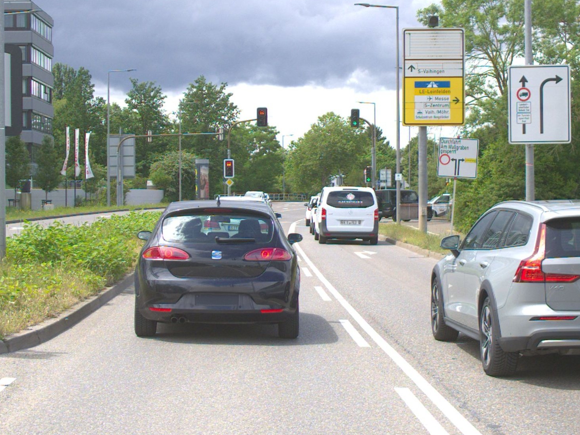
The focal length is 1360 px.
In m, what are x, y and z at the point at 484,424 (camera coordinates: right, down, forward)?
(1.31, 1.38, 9.22)

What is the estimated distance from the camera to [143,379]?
11.1m

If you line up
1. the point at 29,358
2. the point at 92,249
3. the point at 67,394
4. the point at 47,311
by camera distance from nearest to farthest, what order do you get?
the point at 67,394
the point at 29,358
the point at 47,311
the point at 92,249

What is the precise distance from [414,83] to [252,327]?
1421 inches

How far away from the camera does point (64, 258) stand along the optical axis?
64.9 ft

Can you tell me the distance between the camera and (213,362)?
12.4m

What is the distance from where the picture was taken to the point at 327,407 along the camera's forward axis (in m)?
9.80

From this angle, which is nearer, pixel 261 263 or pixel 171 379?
pixel 171 379

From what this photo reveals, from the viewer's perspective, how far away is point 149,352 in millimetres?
12833

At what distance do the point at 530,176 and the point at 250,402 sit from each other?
55.4 m

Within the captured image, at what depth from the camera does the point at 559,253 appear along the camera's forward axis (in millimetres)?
10580

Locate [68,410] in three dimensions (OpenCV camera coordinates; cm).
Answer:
(-155, 134, 951)

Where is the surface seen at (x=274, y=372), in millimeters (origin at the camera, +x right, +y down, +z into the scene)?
(-133, 1336, 11830)

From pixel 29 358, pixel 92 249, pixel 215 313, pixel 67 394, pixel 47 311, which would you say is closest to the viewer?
pixel 67 394

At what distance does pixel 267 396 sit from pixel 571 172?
5776cm

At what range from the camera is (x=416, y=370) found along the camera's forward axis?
474 inches

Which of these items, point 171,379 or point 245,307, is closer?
point 171,379

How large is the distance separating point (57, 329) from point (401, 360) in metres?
3.52

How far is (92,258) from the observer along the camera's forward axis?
20164mm

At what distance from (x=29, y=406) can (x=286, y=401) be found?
188 centimetres

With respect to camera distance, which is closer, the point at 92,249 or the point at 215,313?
the point at 215,313

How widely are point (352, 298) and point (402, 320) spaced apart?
3.38 meters

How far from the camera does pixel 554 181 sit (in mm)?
66593
